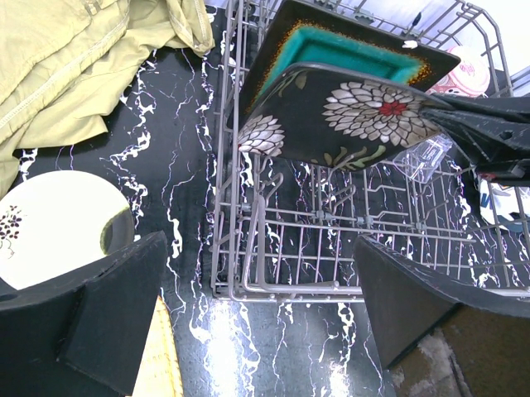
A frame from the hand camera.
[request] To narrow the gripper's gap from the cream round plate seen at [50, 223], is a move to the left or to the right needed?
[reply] Left.
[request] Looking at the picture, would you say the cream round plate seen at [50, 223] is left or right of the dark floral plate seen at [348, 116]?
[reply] Left.
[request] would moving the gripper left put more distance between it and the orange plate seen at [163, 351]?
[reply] No.
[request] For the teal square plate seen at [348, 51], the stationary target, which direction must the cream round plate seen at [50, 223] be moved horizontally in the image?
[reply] Right.
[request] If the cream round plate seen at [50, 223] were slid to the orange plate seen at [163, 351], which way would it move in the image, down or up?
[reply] Down.
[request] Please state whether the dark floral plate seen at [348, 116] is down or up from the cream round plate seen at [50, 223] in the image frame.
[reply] Up.
